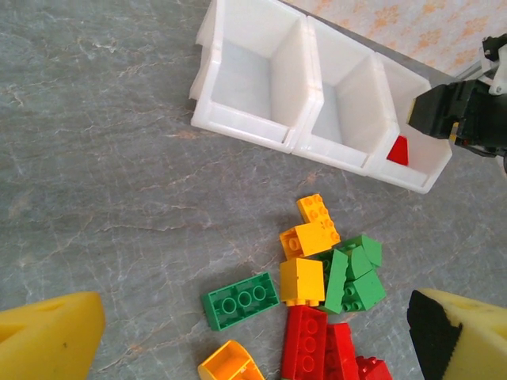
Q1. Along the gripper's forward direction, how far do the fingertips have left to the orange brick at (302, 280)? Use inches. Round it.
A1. About 6in along the axis.

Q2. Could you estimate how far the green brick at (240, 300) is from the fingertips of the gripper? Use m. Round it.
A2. The gap is 0.20m.

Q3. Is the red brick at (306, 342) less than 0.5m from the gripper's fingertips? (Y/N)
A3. Y.

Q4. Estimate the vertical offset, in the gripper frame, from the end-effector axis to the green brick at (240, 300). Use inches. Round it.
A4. Move the gripper 6in down.

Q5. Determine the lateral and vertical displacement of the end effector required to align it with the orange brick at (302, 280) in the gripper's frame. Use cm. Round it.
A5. Go 5cm to the right and 13cm down.

